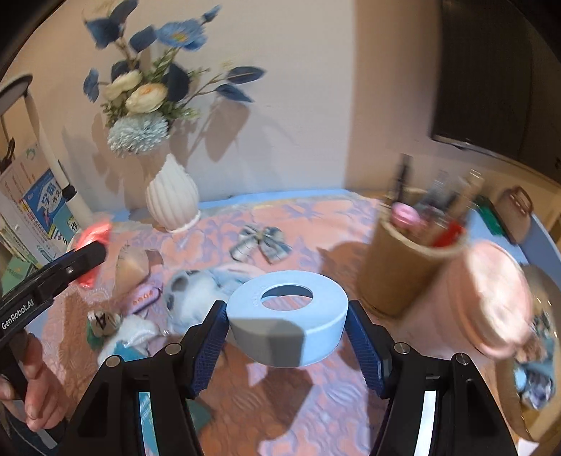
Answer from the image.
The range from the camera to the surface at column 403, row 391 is 4.6 centimeters.
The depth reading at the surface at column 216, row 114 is 32.2 centimeters.
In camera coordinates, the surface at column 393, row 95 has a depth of 28.2 centimeters.
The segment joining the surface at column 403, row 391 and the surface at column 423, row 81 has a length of 41.4 centimeters.
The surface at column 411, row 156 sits 35.7 centimeters from the camera.
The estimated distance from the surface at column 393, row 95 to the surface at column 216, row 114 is 29.1 centimeters.
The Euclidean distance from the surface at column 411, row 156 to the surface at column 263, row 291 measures 39.3 centimeters.
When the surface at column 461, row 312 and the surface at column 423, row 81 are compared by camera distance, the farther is the surface at column 423, row 81.
